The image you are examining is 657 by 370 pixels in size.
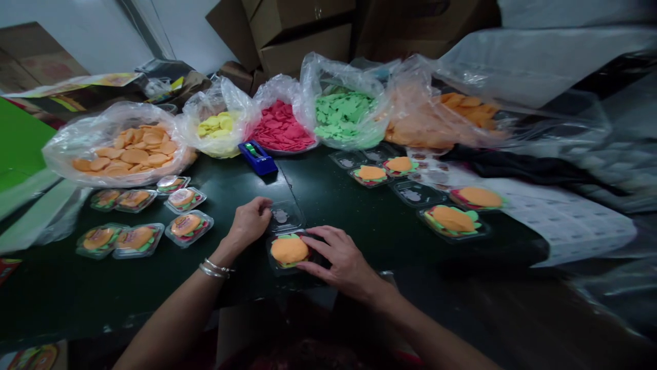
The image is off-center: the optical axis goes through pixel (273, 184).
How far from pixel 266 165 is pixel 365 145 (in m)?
0.31

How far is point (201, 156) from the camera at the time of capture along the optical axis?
1.938ft

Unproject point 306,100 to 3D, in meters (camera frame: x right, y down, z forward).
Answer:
(0.102, -0.347, 0.501)

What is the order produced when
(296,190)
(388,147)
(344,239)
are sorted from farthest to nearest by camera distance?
(388,147) > (296,190) > (344,239)

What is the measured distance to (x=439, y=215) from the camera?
0.969ft

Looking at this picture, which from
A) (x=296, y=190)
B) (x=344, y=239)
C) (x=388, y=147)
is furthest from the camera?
(x=388, y=147)

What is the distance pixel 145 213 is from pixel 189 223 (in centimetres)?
31.1

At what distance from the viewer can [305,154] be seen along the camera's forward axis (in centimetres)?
55.8

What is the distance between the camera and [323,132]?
1.635ft

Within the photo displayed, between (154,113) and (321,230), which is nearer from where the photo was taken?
(321,230)

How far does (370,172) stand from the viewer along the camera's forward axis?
39.1cm

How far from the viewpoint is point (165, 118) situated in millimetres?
530

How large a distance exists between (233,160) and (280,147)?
0.19 meters

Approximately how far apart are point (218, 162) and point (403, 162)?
56.7cm

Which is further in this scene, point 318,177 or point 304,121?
point 304,121

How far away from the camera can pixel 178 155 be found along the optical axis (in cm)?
49.0

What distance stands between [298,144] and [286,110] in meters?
0.26

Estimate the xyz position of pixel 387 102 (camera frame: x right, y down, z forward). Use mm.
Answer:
(328, -313, 462)

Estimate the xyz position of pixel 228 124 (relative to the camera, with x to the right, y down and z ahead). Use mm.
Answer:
(-180, -313, 632)

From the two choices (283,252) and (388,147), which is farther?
(388,147)

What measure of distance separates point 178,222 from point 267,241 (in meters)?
0.20

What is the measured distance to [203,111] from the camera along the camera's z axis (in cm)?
65.1

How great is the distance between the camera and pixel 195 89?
894mm
